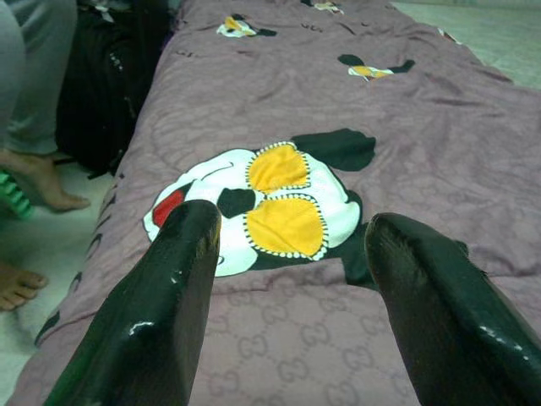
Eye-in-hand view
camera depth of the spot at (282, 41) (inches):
28.9
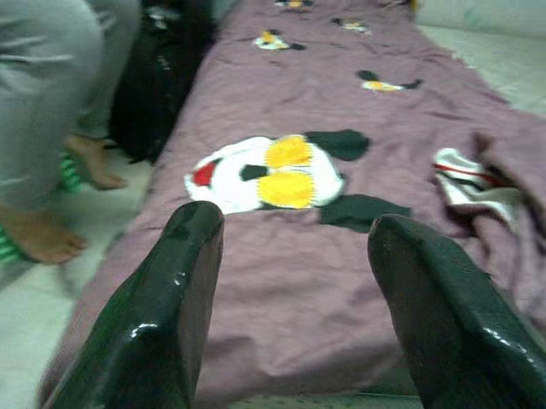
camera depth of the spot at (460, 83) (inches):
31.4
